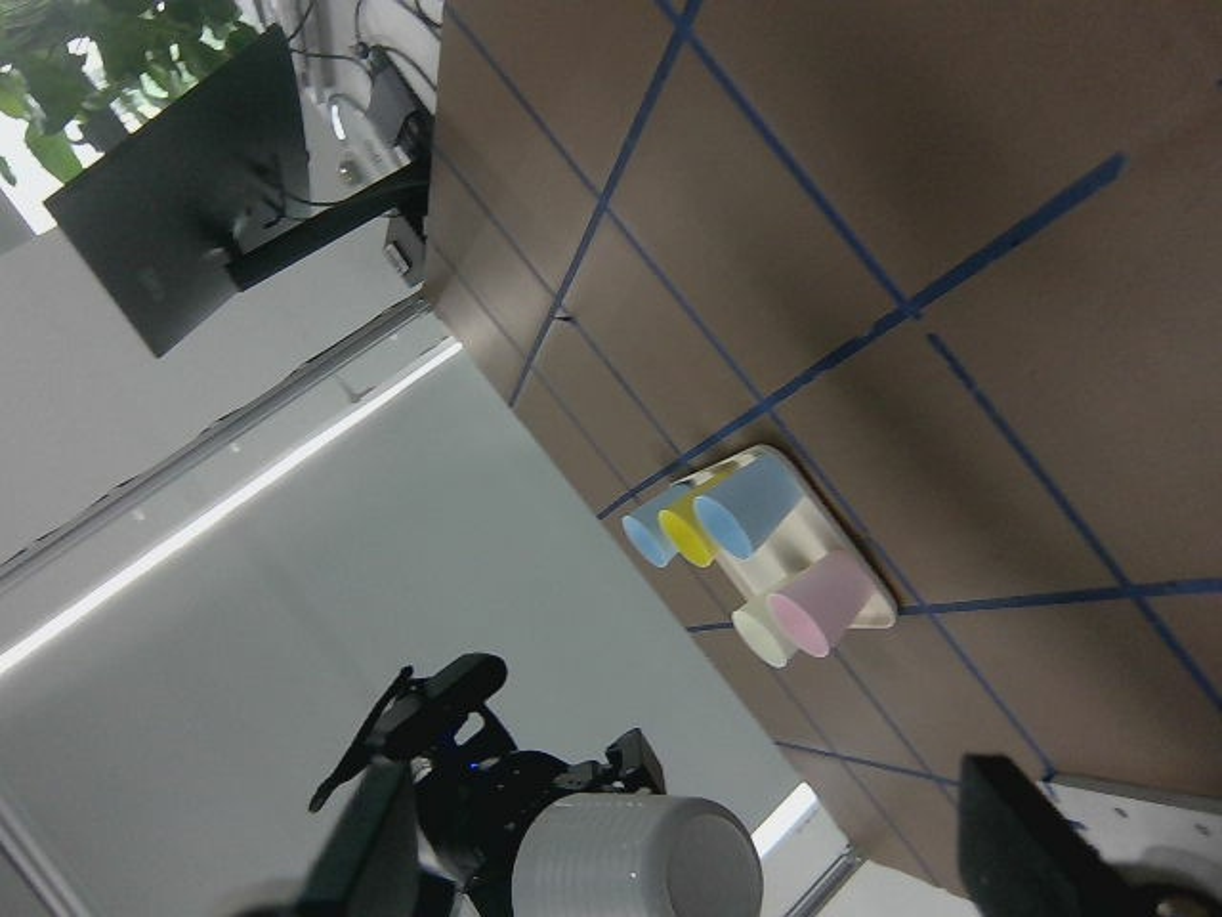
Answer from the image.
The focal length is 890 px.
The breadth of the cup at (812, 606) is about 6 centimetres.
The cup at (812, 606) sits 82 centimetres from the camera.
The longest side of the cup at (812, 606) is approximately 10 centimetres.
